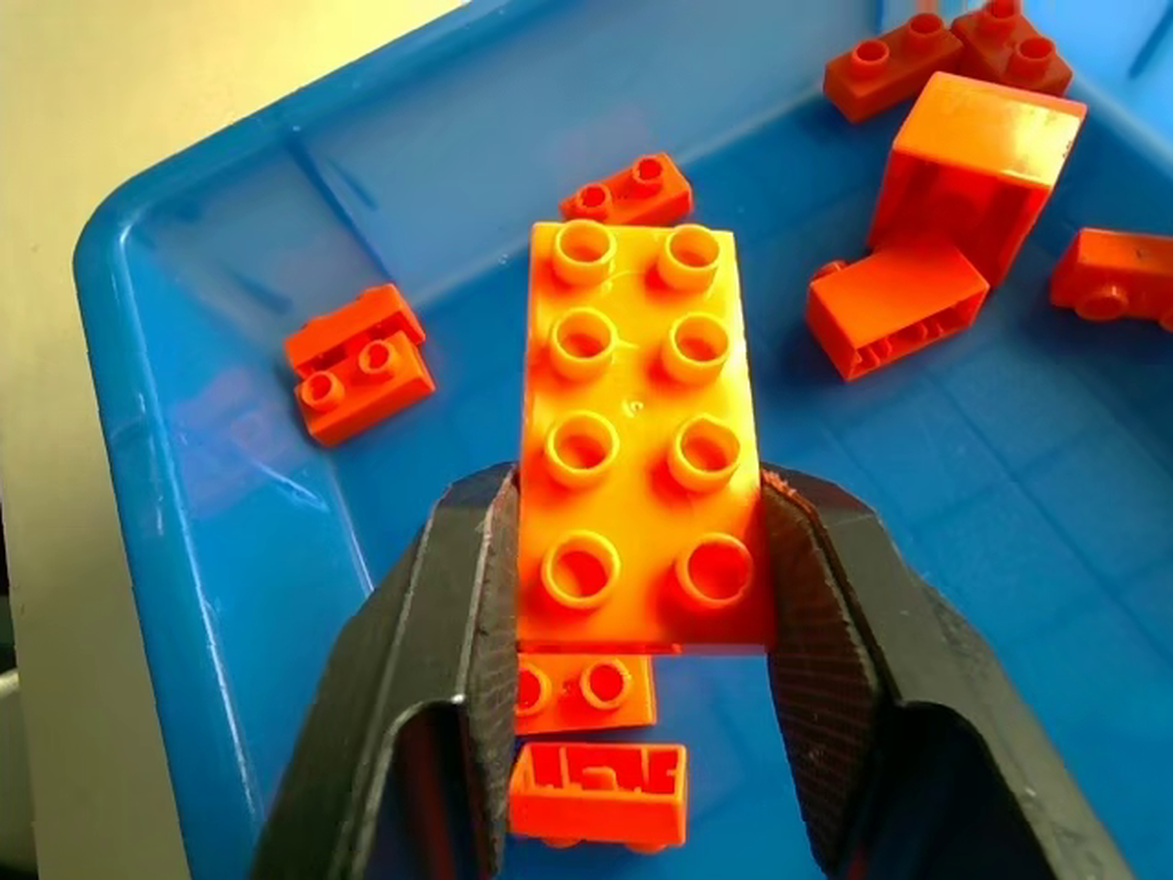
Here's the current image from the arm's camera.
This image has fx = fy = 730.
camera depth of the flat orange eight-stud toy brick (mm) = 94
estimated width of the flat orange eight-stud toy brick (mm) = 30
